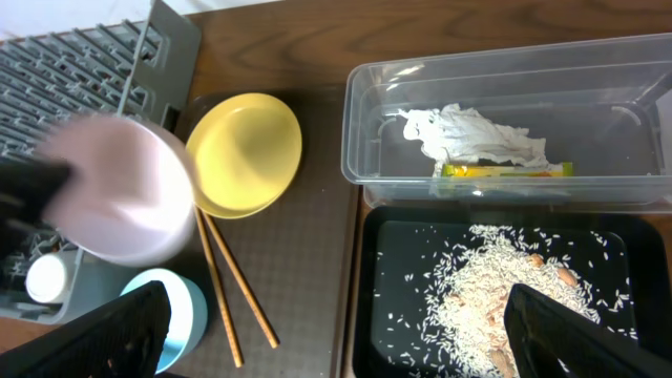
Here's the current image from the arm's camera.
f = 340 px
Distance, please: fingertips to the shallow black tray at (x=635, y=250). No need to be exact.
Answer:
I'd put it at 0.38 metres.
The distance from the gripper fingertips to the plate at (x=244, y=145) is what? No need to be exact.
Answer:
About 0.43 metres straight-line.
